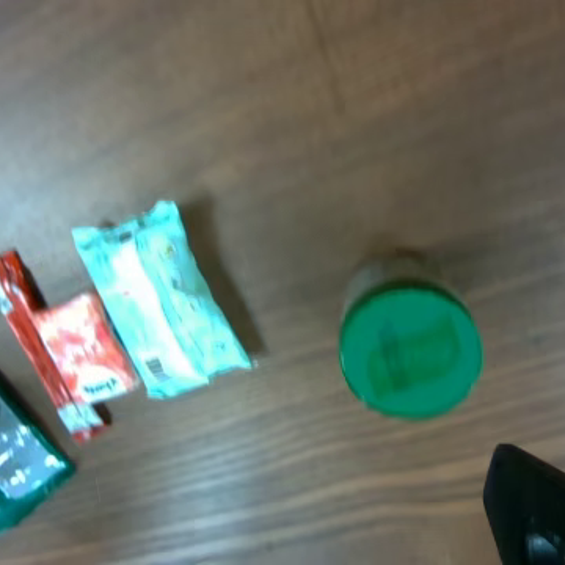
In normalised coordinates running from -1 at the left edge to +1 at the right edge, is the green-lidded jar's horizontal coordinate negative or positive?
positive

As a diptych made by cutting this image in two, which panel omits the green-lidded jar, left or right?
left

